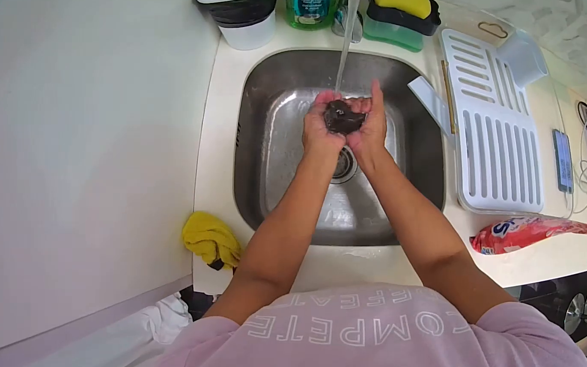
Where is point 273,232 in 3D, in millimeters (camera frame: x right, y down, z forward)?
(-28, 67, 356)

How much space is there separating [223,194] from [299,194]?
14.2 centimetres

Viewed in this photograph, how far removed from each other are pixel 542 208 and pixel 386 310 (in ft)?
1.529

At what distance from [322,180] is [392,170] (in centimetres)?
10.9

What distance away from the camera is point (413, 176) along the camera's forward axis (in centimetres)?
58.4

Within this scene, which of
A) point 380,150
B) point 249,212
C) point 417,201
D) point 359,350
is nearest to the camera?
point 359,350

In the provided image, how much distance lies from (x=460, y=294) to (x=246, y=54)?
0.523m

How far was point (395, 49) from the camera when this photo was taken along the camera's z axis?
485mm

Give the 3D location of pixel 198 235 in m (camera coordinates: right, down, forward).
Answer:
(-0.144, 0.075, 0.375)

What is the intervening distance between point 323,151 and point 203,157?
8.31 inches

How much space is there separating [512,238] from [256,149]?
0.564 metres

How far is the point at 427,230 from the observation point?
1.036 feet

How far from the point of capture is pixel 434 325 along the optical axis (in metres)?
0.165

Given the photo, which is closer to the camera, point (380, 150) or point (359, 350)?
point (359, 350)

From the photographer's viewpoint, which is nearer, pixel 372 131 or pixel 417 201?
pixel 417 201

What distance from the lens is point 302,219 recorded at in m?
0.364

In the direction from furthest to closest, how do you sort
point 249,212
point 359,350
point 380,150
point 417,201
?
point 249,212 → point 380,150 → point 417,201 → point 359,350

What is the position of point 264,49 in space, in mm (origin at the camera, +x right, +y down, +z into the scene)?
(-60, -267, 472)

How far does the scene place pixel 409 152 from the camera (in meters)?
0.595

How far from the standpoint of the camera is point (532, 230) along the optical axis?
0.819ft

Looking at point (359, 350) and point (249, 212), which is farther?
point (249, 212)

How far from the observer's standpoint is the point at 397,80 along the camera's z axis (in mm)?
530

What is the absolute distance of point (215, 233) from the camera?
0.378 m
